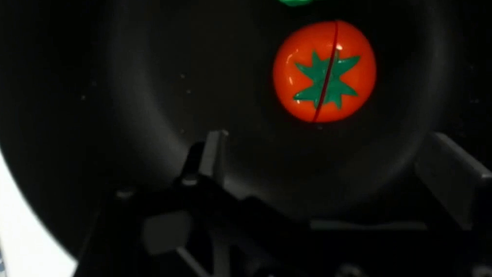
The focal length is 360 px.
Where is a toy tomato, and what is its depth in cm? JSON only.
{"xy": [325, 64], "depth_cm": 19.0}
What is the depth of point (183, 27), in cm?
23.6
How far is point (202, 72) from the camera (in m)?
0.244
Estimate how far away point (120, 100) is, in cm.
23.8
